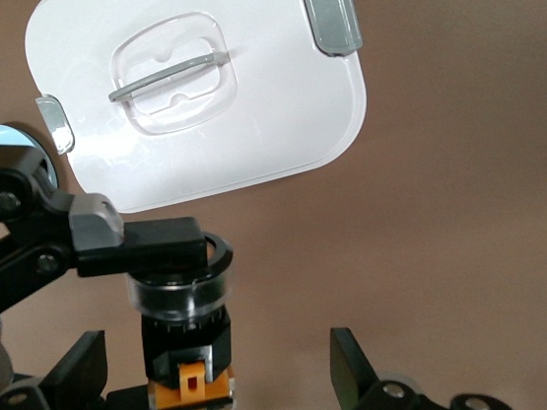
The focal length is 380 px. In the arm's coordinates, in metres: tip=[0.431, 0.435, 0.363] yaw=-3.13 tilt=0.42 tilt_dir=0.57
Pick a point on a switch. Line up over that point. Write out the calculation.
Switch: pixel (186, 339)
Spot straight below the gripper: (332, 155)
Error right in the image ≈ -0.049 m
Error up in the image ≈ -0.058 m
Image right, in the arm's axes = (cos(yaw), sin(yaw)) = (cos(-3.13), sin(-3.13)) = (-1.000, -0.012)
Image up, in the arm's axes = (-sin(yaw), cos(yaw)) = (0.012, -1.000)
Move = error right · image right + error up · image up = -0.049 · (-1.000, -0.012) + (-0.058) · (0.012, -1.000) = (0.048, 0.059) m
Target = tip + move = (0.431, 0.435) + (0.048, 0.059) = (0.479, 0.494) m
Length of the move = √(0.048² + 0.059²) = 0.076 m
Lined up already (within 0.02 m)? 0.076 ≥ 0.02, so no
